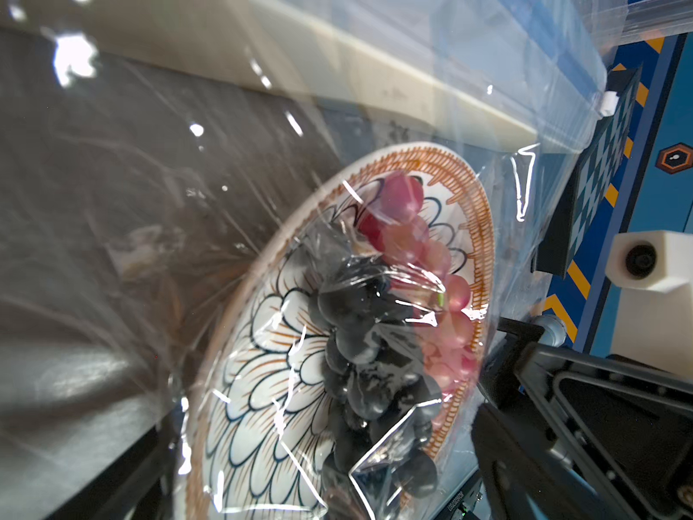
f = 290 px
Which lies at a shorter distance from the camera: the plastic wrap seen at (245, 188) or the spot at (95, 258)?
That's the spot at (95, 258).
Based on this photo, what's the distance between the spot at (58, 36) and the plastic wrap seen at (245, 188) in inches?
Approximately 2.2 inches.
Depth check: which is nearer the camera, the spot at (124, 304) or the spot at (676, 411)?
Looks like the spot at (124, 304).
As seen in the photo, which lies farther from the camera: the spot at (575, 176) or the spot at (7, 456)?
That would be the spot at (575, 176).
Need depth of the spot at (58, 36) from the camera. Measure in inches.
2.6 inches.
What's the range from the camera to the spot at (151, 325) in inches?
Estimated at 3.8 inches.
